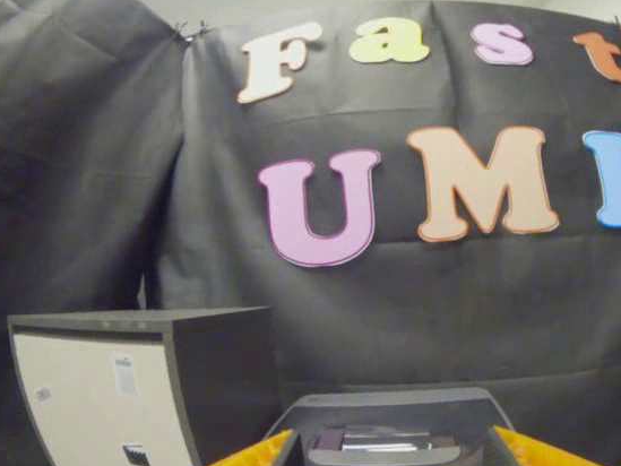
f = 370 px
please estimate depth for the surface at column 166, row 353
=> 0.326 meters
how far away is the surface at column 312, row 218 from the camera in this shot
=> 0.758 meters
Quick one: depth of the surface at column 167, row 320?
=> 0.333 meters
Tell me the distance from the viewpoint to the surface at column 473, row 261.
=> 0.663 meters
I want to know how far the surface at column 183, row 449 is from the camera.
=> 0.311 meters
